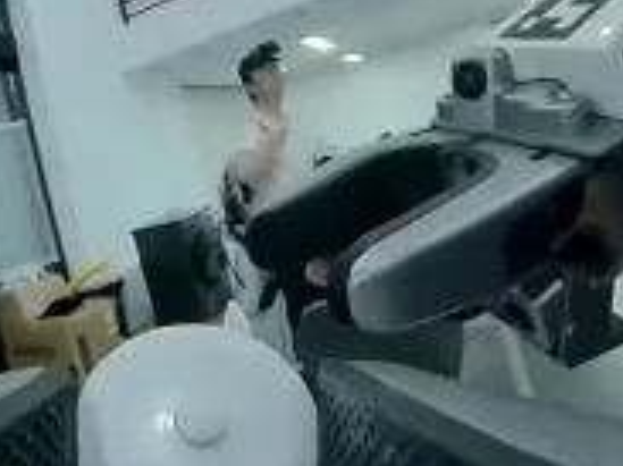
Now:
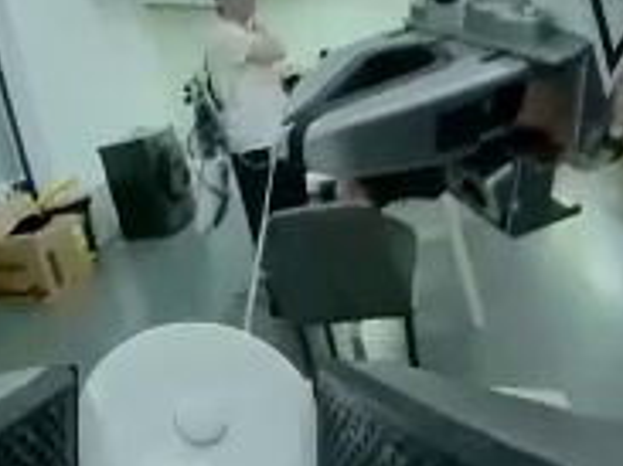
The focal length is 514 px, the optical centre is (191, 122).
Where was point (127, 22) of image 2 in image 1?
[164, 102]
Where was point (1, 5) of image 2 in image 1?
[39, 84]
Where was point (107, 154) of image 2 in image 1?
[141, 236]
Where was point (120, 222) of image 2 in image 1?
[154, 307]
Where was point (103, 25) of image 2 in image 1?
[140, 105]
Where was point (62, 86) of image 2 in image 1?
[98, 167]
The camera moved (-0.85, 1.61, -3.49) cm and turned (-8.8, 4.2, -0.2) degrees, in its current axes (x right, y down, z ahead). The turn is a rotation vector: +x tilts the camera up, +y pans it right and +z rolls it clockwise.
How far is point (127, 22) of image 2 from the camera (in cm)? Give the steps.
In image 1: (164, 102)
Lens distortion: small
With the camera's turn undone = (164, 102) rotated by (8.8, -4.2, 0.2) degrees = (125, 21)
Shift in x = 125 − 127 = -2 px, too small to triangulate
Depth by eye ≈ 603.3 cm
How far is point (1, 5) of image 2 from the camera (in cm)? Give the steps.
In image 1: (39, 84)
Lens distortion: too large to triangulate
Depth by eye ≈ 430.7 cm
